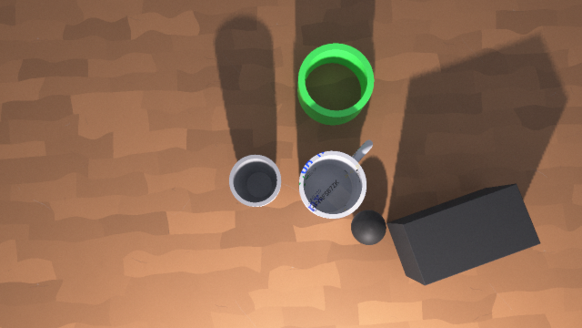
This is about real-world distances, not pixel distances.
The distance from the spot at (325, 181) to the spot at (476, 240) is 7.4 inches.
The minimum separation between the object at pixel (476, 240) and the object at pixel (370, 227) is 0.2 inches.
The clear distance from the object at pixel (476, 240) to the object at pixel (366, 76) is 5.5 inches.
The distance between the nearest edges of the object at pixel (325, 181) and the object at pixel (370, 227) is 0.4 inches.
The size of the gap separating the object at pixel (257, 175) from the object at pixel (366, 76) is 3.2 inches.
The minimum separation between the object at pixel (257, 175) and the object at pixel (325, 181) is 0.8 inches.
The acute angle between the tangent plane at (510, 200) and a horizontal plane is 0°.
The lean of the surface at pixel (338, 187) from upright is 90°.
